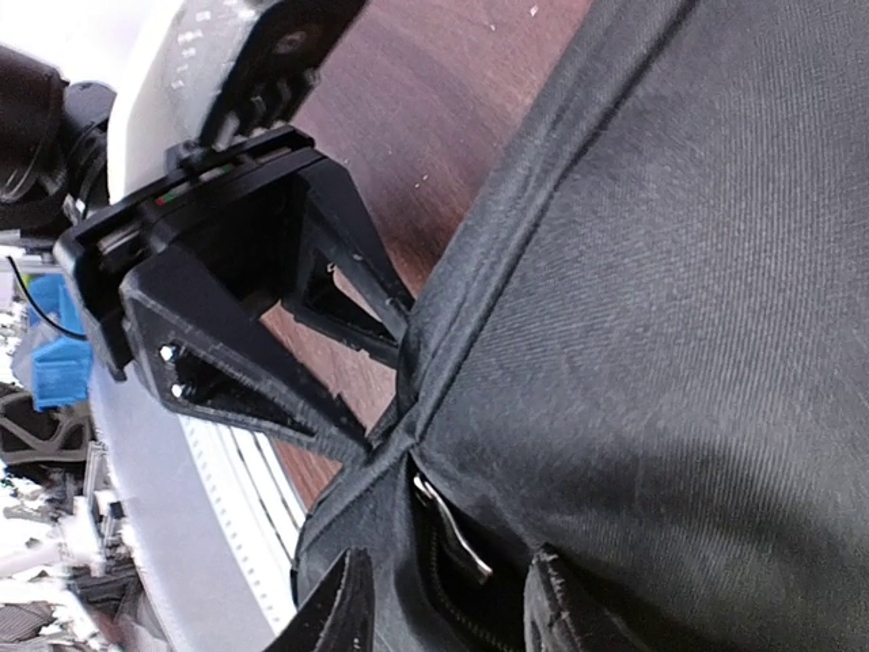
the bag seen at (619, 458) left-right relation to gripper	Right.
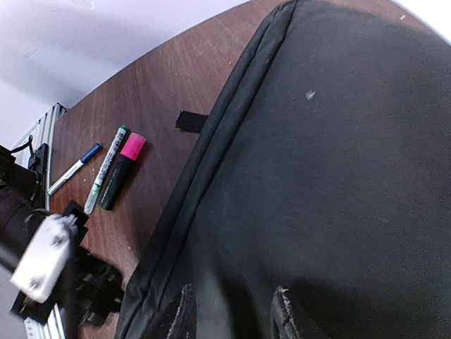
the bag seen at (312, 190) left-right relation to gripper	Right.
